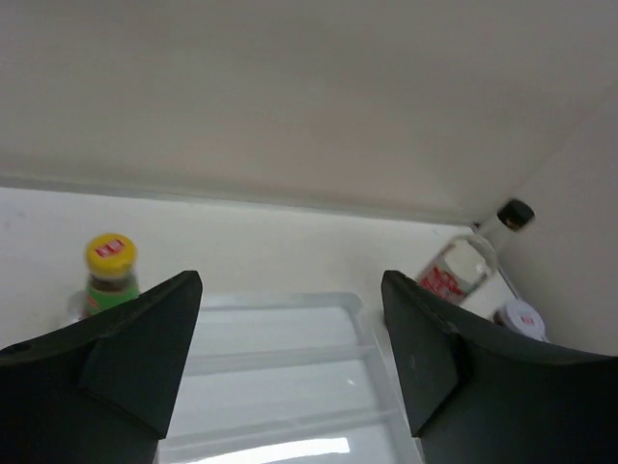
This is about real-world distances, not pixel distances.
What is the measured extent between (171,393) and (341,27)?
1.526 ft

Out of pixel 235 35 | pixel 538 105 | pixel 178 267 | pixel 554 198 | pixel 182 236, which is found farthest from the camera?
pixel 554 198

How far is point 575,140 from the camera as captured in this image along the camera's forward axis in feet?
2.208

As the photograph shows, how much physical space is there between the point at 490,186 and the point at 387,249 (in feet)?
0.907

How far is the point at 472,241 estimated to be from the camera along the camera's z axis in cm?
42.9

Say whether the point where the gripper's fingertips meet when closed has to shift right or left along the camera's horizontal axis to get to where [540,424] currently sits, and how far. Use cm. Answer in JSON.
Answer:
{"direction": "right", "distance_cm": 4.0}

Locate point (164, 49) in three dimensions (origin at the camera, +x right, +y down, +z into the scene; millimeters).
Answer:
(-161, -220, 437)

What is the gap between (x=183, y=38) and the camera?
16.98 inches

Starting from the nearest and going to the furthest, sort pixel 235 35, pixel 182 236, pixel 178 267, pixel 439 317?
1. pixel 439 317
2. pixel 235 35
3. pixel 178 267
4. pixel 182 236

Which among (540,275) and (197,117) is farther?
(540,275)

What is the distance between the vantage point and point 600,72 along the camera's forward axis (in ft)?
1.927

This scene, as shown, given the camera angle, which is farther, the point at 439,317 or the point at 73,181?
the point at 73,181

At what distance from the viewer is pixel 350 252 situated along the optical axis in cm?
62.6

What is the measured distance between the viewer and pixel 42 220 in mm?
475

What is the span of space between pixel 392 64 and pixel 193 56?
0.261m

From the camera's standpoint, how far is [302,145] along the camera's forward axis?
585 mm

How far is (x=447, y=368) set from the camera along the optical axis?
0.084 m

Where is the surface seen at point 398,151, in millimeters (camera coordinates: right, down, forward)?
(163, -145, 634)

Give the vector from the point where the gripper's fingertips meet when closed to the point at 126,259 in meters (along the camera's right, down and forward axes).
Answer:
(-0.120, -0.001, 0.115)

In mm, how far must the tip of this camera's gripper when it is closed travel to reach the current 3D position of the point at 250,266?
396

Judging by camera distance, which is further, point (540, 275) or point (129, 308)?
point (540, 275)

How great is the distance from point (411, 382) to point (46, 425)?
9.2cm

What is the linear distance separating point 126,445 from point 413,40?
537 millimetres

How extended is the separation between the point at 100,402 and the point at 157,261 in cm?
43.8

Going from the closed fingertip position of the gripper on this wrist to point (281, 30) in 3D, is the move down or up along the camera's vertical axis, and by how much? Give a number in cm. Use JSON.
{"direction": "up", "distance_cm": 26.4}

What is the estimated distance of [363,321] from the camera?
53.7cm

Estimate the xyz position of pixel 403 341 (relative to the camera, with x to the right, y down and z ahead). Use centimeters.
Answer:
(3.3, 3.4, 12.2)
